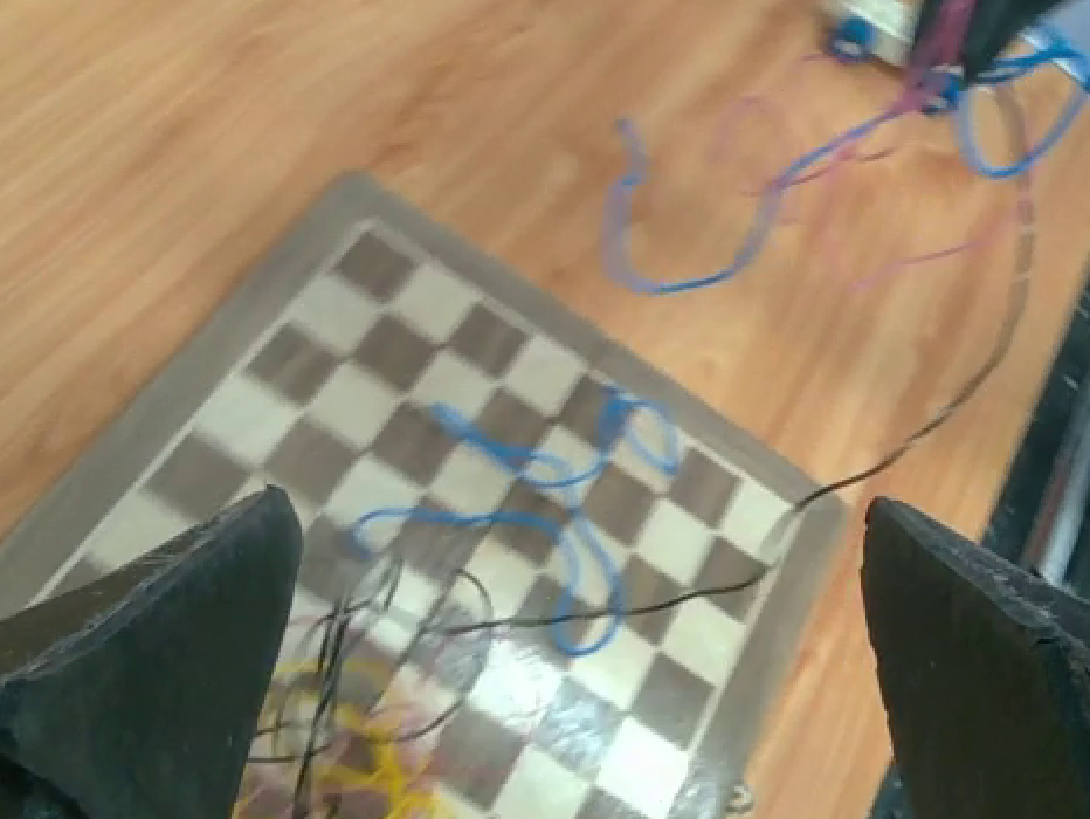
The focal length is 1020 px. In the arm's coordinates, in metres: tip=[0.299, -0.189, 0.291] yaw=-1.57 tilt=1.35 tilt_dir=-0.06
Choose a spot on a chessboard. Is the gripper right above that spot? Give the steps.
Chessboard: at (389, 384)
Going straight down, the gripper lands at: (373, 741)
Offset right in the image ≈ -0.007 m
Offset up in the image ≈ 0.144 m
Image right, in the arm's axes = (cos(yaw), sin(yaw)) = (cos(-1.57), sin(-1.57)) = (0.001, -1.000)
Image up, in the arm's axes = (-sin(yaw), cos(yaw)) = (1.000, 0.001)
Move = offset right * image right + offset up * image up = -0.007 * (0.001, -1.000) + 0.144 * (1.000, 0.001) = (0.144, 0.007) m
Goal = tip + move = (0.299, -0.189) + (0.144, 0.007) = (0.443, -0.182) m
Length of the move = sqrt(0.144^2 + 0.007^2) = 0.144 m
Lined up (within 0.02 m)? 0.144 >= 0.02, so no
